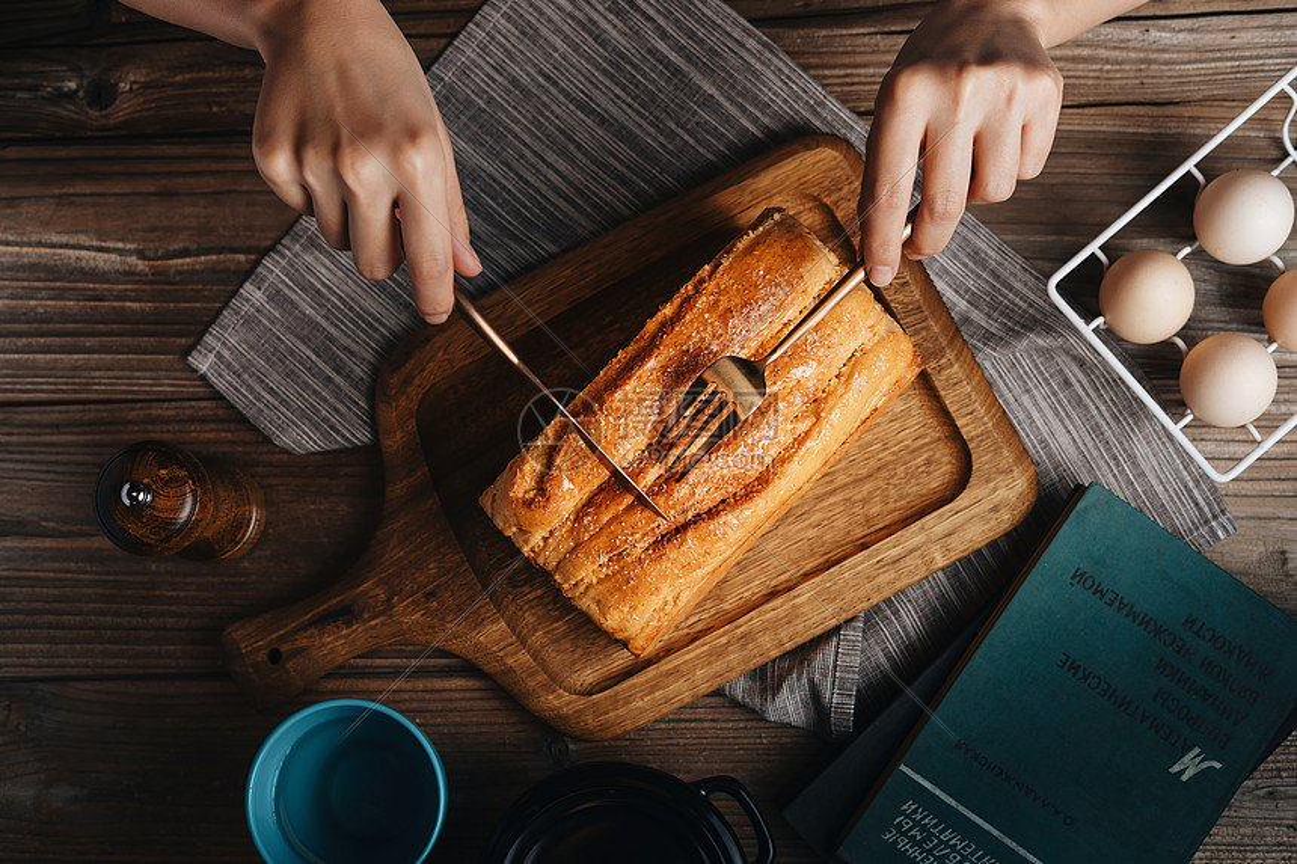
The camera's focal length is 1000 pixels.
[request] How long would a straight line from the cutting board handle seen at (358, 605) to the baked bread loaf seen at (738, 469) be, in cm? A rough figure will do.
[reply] 20 cm
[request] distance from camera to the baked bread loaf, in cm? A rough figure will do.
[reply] 45 cm
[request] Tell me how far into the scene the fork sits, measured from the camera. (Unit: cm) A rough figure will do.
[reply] 44 cm
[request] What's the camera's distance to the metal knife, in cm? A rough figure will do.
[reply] 42 cm
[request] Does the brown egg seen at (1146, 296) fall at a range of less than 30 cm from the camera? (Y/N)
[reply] N
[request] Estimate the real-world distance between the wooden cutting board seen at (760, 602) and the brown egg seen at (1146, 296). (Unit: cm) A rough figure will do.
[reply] 23 cm
